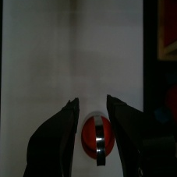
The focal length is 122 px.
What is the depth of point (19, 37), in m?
0.245
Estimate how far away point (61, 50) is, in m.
0.239
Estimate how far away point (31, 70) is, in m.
0.236
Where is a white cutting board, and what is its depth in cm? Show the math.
Location: (65, 58)
Opposite edges: (1, 88), (142, 88)
Span in pixels = 142 − 1 = 141 px
Actual span ≈ 27.7 cm
Depth = focal length × actual span ÷ span in pixels = 122 × 27.7 ÷ 141 = 24.0 cm
